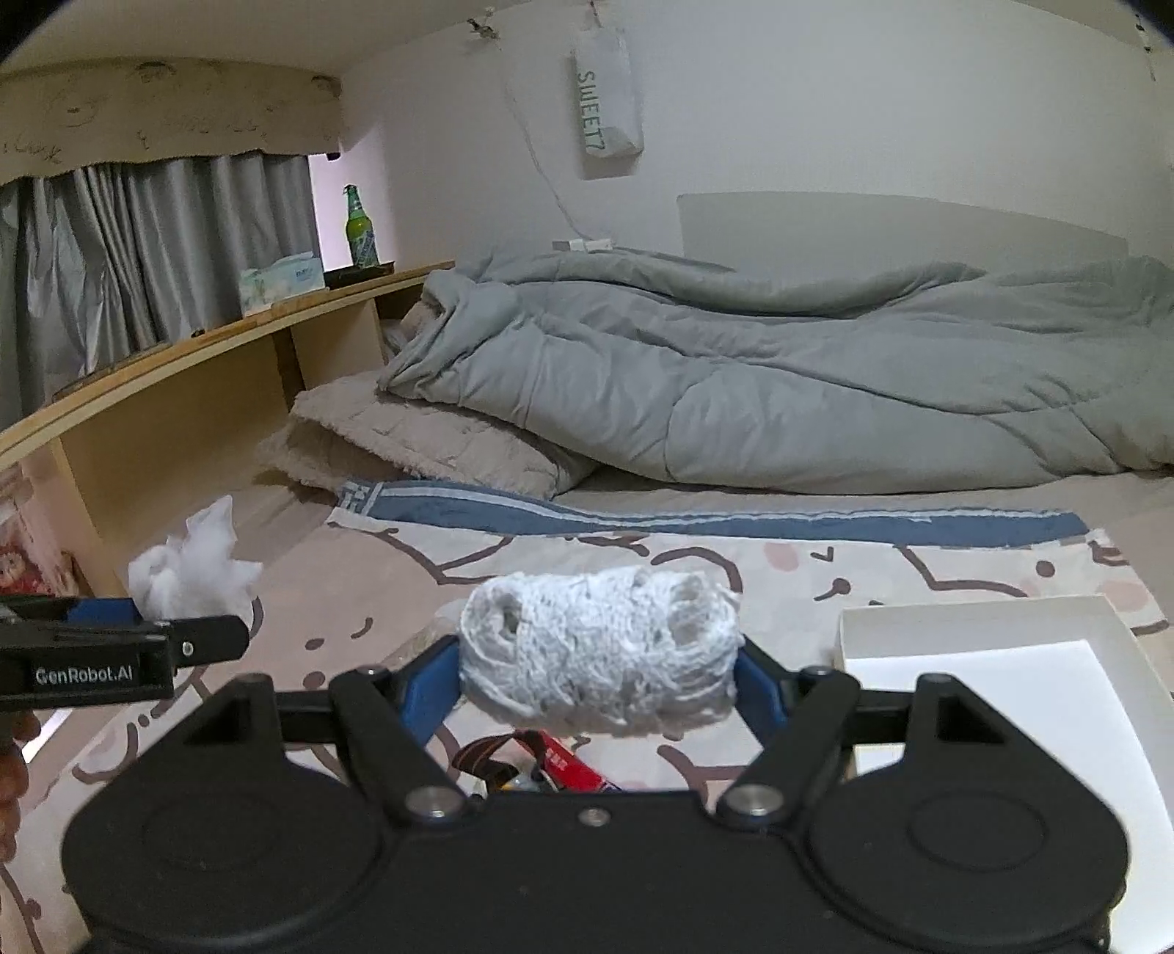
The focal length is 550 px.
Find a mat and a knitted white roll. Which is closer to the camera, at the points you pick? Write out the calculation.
Mat: at (880, 572), depth ≈ 47.8 cm
Knitted white roll: at (598, 649), depth ≈ 11.5 cm
Compare the depths: 11.5 < 47.8
Closer to the camera: knitted white roll
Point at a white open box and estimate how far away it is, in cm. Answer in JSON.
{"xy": [990, 646], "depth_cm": 37.1}
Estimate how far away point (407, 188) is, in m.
1.183
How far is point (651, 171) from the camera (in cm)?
104.9
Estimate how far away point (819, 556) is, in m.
0.508
